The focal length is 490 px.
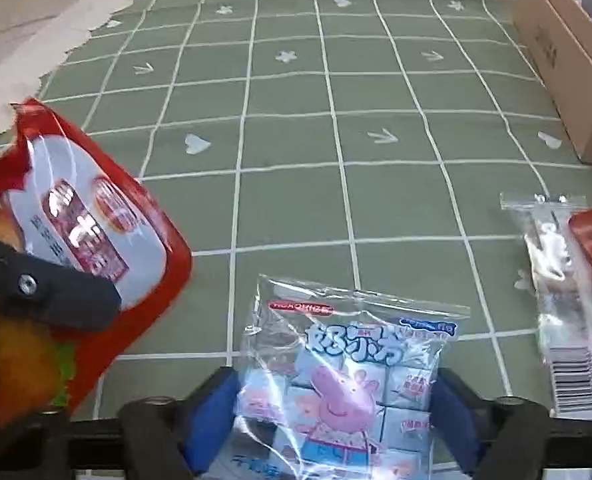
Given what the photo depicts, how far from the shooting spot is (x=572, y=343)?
0.536ft

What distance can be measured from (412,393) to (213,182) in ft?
0.487

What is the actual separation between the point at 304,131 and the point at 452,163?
0.079 m

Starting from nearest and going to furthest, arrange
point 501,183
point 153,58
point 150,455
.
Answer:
point 150,455 < point 501,183 < point 153,58

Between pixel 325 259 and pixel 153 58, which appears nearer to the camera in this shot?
pixel 325 259

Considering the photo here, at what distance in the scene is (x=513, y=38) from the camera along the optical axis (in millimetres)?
342

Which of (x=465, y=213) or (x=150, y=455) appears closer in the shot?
(x=150, y=455)

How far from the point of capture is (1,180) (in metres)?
0.141

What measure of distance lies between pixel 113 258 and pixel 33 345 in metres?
0.039

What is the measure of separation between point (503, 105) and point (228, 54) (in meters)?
0.185

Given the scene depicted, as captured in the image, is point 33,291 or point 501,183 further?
point 501,183

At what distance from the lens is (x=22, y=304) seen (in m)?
0.114

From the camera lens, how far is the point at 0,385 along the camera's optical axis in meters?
0.120

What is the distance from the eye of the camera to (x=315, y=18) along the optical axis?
0.363 metres

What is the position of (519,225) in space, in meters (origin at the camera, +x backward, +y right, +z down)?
(-0.209, 0.101, -0.007)

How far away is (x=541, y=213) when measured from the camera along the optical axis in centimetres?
20.8

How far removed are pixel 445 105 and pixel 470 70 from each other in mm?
54

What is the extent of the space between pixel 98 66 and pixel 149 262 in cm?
23.8

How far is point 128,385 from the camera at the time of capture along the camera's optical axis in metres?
0.168

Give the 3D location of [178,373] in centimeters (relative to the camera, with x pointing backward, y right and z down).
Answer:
(-17.1, -4.3, 4.8)

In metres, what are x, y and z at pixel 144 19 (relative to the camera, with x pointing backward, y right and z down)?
(-0.385, -0.133, -0.190)

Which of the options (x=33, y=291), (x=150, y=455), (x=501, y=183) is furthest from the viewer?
(x=501, y=183)

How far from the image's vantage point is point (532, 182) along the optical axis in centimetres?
22.8
